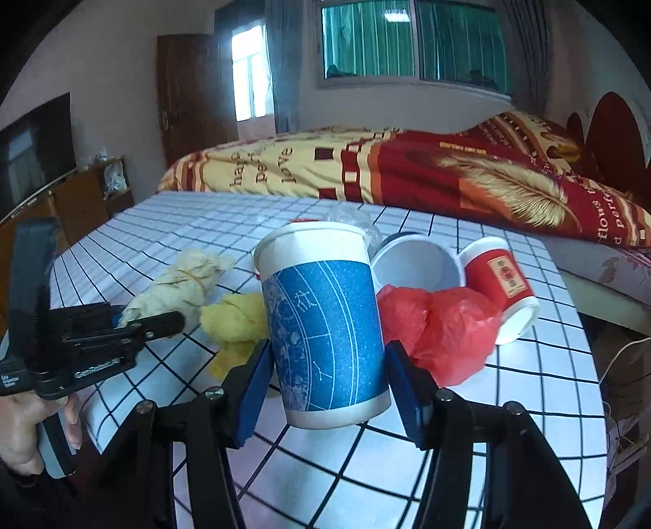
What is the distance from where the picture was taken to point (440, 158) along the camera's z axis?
44.2cm

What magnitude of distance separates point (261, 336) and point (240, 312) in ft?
0.067

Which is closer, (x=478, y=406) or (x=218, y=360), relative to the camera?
(x=478, y=406)

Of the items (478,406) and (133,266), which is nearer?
(478,406)

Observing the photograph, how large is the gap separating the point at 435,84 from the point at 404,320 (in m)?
2.002

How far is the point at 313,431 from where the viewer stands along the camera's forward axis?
0.465 feet

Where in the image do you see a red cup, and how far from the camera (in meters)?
(505, 284), 0.167 meters

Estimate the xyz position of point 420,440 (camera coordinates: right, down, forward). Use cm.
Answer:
(2.9, 5.0, 6.2)

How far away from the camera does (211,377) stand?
178 millimetres

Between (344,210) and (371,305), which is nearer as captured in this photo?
(371,305)

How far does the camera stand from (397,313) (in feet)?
0.493

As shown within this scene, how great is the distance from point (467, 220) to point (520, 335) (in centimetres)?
30.1

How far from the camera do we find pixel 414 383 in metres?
0.081

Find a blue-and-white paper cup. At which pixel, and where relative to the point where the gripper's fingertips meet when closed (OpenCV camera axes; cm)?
(326,326), offset (-0.2, -1.9, -3.3)

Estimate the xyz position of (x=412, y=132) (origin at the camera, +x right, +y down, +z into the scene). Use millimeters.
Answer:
(359, -630, 881)

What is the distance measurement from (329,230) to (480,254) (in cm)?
15.9

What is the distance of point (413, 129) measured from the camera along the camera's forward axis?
1.536 meters

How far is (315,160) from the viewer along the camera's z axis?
515mm

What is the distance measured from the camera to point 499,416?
0.200 ft

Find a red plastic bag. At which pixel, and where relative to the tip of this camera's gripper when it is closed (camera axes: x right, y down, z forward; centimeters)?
(444, 326), offset (6.7, -1.0, 0.5)

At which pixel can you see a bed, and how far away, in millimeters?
(407, 170), 443 millimeters
